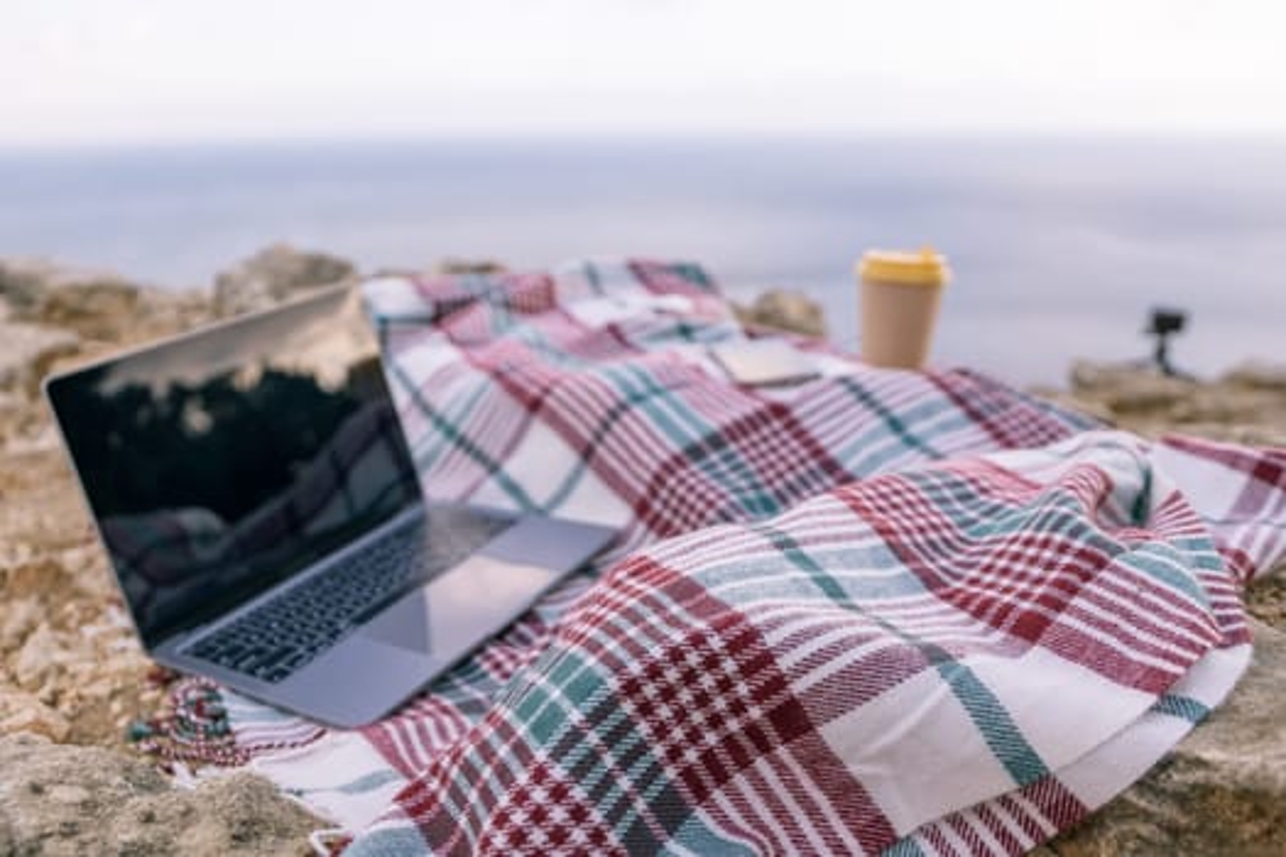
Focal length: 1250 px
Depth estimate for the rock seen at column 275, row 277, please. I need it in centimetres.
171.7 cm.
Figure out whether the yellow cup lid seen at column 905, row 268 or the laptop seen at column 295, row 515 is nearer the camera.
The laptop.
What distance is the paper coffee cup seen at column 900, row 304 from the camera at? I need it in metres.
1.190 m.
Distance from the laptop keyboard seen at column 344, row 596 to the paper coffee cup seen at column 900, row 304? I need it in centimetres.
58.6 cm.
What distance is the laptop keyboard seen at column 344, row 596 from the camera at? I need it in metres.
0.934 m.
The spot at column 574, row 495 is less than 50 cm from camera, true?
No.
